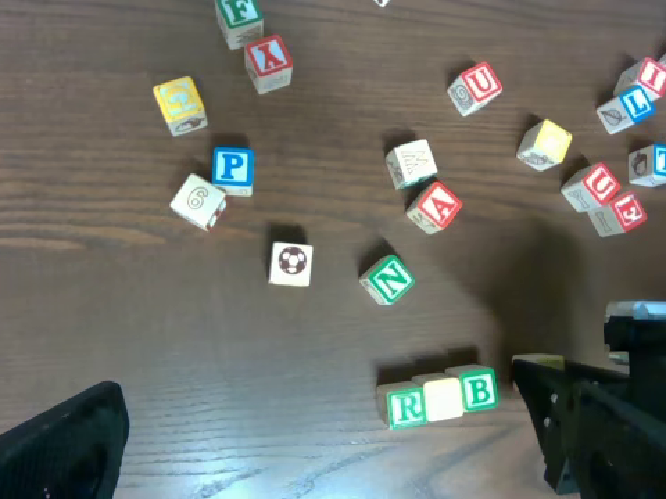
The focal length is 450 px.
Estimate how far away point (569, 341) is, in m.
0.41
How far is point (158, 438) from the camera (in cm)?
33.6
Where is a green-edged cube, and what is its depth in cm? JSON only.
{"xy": [387, 282], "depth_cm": 35.3}
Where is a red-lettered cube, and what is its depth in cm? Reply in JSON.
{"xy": [437, 205], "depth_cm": 36.7}
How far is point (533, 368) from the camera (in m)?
0.35
